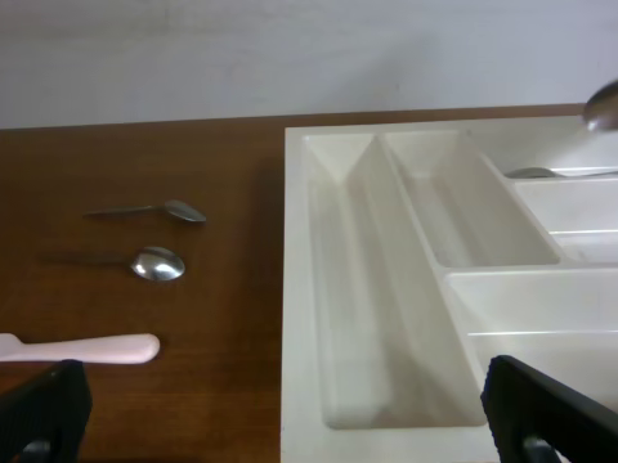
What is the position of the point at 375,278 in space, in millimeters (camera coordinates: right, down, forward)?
(50, 36, 323)

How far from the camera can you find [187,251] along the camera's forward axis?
13.84 inches

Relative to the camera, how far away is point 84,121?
56.7 centimetres

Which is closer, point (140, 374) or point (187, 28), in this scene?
point (140, 374)

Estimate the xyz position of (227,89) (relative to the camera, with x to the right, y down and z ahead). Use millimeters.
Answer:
(-109, -189, 551)

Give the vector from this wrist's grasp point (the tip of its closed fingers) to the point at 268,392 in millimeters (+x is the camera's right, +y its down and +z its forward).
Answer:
(-19, 62, 152)

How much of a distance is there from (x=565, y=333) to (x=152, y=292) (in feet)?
0.95

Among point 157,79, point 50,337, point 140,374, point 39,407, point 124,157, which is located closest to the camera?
point 39,407

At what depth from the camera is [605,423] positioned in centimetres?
6.5

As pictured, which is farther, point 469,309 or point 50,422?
point 469,309

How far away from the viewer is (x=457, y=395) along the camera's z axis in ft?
0.69

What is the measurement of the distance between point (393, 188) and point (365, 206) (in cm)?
6.0

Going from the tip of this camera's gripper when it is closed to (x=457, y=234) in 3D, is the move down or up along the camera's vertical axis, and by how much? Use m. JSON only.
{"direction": "up", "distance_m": 0.031}

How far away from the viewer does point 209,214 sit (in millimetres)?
395

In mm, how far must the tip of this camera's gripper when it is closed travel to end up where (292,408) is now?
98

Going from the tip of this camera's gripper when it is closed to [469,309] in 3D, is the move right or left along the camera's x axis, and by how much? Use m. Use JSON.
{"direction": "right", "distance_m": 0.106}

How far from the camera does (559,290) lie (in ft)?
0.85

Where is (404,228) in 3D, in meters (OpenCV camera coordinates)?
(0.068, -0.002, 0.303)

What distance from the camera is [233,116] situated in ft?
1.88

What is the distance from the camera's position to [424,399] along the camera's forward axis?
0.791 feet

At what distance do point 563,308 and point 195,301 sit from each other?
0.810 ft

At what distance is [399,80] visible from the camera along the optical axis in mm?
554

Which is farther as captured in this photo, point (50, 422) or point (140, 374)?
point (140, 374)

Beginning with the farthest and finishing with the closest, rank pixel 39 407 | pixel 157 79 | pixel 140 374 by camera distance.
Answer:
pixel 157 79 → pixel 140 374 → pixel 39 407

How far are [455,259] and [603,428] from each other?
282 millimetres

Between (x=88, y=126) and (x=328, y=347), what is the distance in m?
0.49

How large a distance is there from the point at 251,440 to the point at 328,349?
7.4 cm
